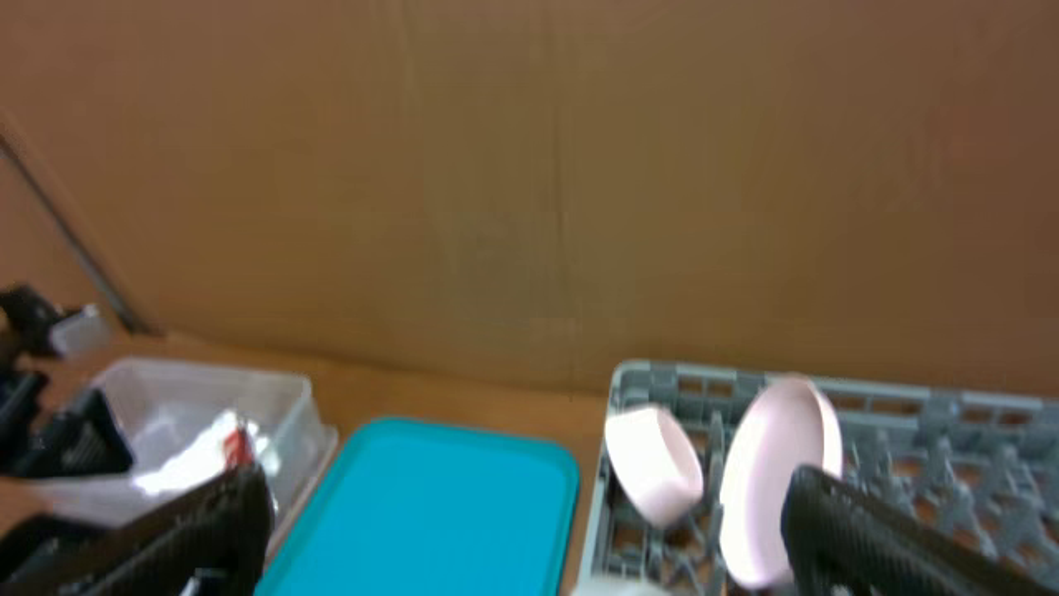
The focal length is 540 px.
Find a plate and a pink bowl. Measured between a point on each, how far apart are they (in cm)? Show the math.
Plate: pixel (778, 472), depth ≈ 49.9 cm
Pink bowl: pixel (652, 461), depth ≈ 50.0 cm
Gap in the image plane ≈ 11.8 cm
Depth gap = 50.0 - 49.9 = 0.1 cm
Total distance = sqrt(gap in the image plane^2 + depth gap^2) = sqrt(11.8^2 + 0.1^2) = 11.8 cm
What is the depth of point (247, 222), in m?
0.725
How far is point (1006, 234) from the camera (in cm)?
47.2
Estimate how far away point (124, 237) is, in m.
0.833
